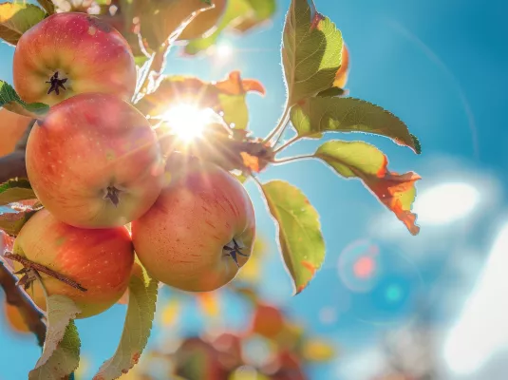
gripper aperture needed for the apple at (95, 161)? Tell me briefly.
About 69 millimeters, judging by the image.
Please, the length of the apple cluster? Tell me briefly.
Around 161 millimeters, longest side.
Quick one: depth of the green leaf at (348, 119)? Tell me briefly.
437 millimeters or so.
